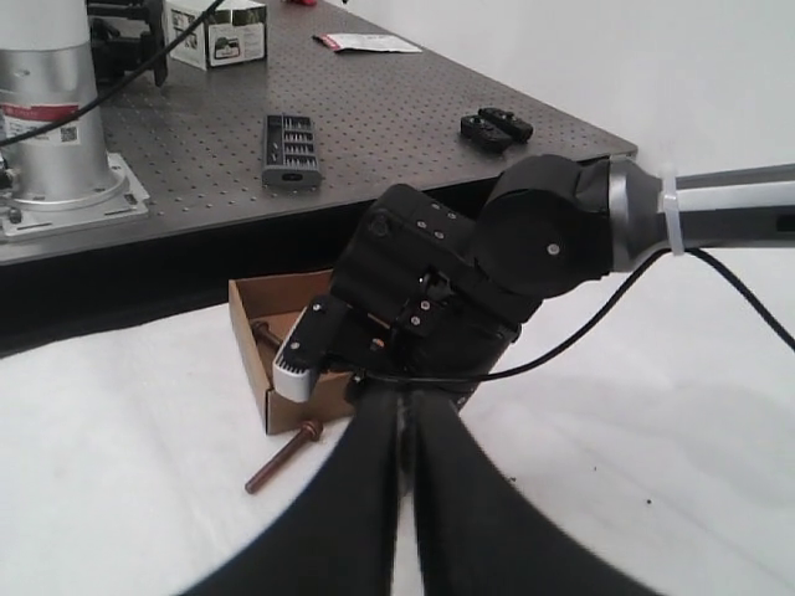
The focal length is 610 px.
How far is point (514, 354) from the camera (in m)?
0.587
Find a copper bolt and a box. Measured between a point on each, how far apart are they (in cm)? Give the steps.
Copper bolt: at (311, 431), depth: about 47.2 cm
Box: at (232, 37), depth: about 104.5 cm
Gap in the image plane: about 56.1 cm
Depth gap = 104.5 - 47.2 = 57.3 cm
Distance = sqrt(gap in the image plane^2 + depth gap^2) = sqrt(56.1^2 + 57.3^2) = 80.2 cm
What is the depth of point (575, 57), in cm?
101.9
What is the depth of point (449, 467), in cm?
8.7
